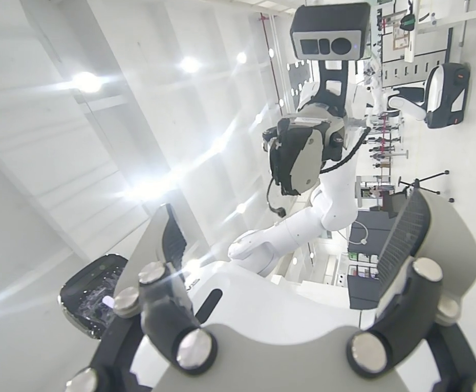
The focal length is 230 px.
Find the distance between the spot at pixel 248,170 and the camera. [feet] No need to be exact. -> Approx. 20 ft.
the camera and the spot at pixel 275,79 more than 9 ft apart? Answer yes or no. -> Yes.
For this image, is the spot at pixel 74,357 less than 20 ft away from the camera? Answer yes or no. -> Yes.
